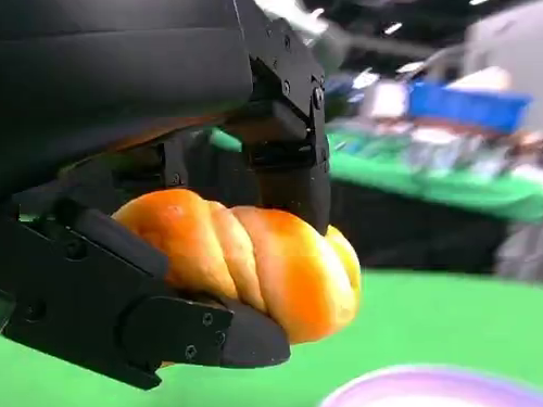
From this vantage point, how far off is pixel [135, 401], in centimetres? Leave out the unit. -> 23.3
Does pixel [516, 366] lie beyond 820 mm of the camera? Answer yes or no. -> no
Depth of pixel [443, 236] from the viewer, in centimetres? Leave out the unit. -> 85.0
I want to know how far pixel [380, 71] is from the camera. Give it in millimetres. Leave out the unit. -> 4913
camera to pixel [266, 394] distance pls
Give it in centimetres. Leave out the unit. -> 25.6
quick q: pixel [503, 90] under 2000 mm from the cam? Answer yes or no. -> yes
